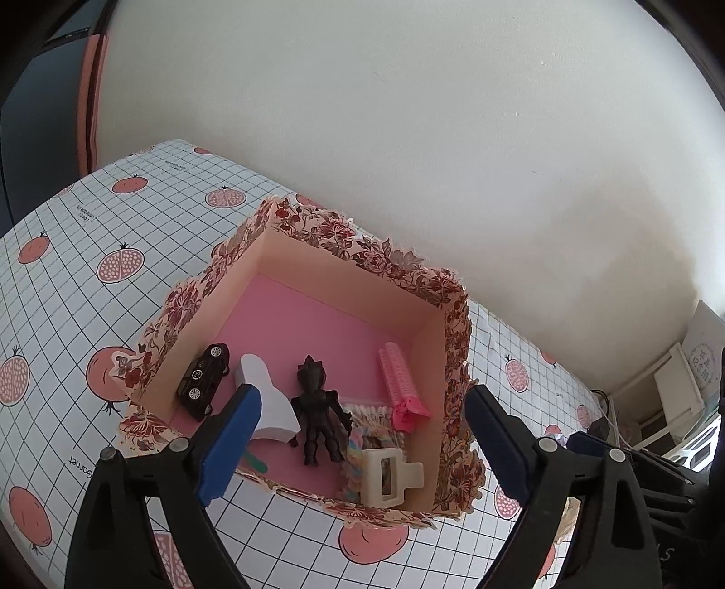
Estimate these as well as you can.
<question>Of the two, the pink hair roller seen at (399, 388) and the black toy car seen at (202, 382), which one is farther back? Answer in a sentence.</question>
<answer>The pink hair roller is more distant.</answer>
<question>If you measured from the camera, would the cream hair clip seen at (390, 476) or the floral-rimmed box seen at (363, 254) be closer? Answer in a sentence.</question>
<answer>I'd say the cream hair clip.</answer>
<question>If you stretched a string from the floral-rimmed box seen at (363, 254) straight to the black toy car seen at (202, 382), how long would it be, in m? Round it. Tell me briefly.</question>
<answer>0.20 m or so.</answer>
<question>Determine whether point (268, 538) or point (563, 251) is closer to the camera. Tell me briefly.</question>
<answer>Point (268, 538), I think.</answer>
